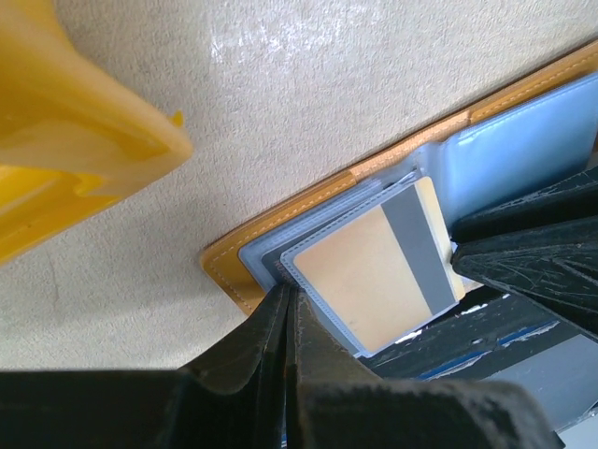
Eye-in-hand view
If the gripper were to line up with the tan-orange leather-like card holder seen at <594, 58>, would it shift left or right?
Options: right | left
right
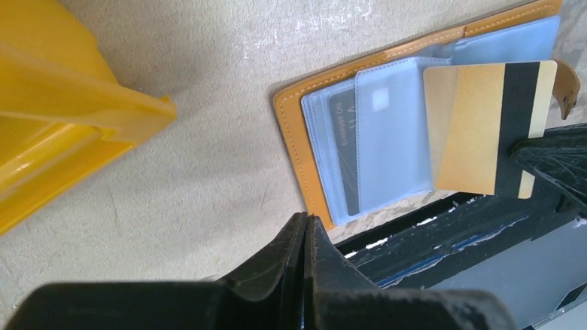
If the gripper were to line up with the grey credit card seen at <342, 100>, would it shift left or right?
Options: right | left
right
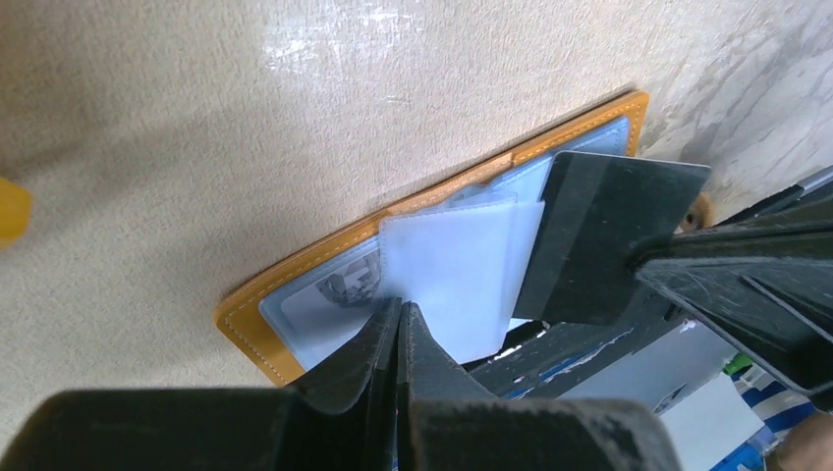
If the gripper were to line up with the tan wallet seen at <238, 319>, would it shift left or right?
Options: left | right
left
